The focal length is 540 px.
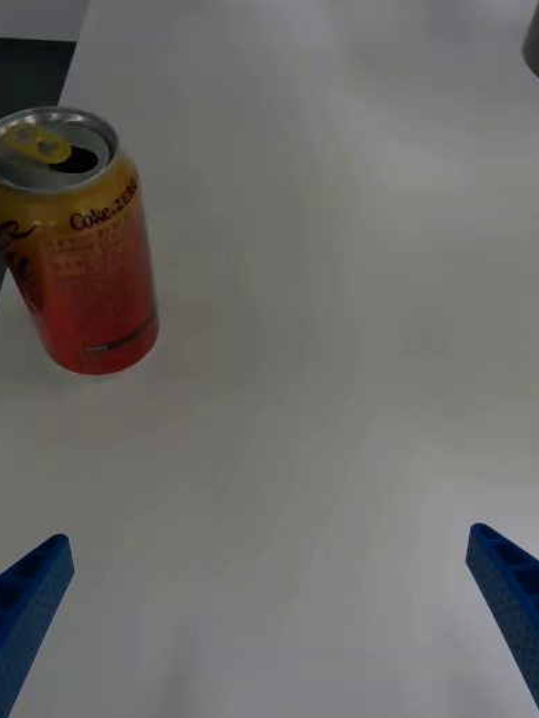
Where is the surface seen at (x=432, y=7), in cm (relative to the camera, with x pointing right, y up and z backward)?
(18.4, 39.7, -62.5)

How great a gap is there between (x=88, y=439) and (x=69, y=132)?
14.6 centimetres

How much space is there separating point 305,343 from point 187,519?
128 millimetres

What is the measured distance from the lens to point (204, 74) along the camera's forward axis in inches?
19.40

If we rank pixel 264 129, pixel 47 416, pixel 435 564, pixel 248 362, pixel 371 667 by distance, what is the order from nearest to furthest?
1. pixel 371 667
2. pixel 435 564
3. pixel 47 416
4. pixel 248 362
5. pixel 264 129

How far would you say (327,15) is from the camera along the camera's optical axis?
22.95 inches

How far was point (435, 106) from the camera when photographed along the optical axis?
50.7 cm

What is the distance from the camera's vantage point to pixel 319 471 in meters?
0.284

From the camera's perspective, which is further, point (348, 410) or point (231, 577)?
point (348, 410)

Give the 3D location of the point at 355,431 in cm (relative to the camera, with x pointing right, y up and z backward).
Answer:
(4.8, -4.0, -30.0)

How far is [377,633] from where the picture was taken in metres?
0.241

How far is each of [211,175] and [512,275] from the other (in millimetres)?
233

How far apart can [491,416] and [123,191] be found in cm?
23.6

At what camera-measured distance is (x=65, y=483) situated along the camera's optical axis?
0.870ft

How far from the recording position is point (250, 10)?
22.54 inches

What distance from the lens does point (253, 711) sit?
8.53 inches

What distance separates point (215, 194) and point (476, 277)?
0.197 metres

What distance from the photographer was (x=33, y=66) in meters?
2.108

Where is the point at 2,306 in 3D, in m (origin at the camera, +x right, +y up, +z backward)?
(-0.161, 0.032, -0.328)

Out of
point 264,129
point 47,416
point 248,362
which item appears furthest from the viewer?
point 264,129

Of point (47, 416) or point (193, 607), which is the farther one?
point (47, 416)

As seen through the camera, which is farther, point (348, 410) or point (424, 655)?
point (348, 410)

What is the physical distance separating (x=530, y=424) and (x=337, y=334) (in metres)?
0.127
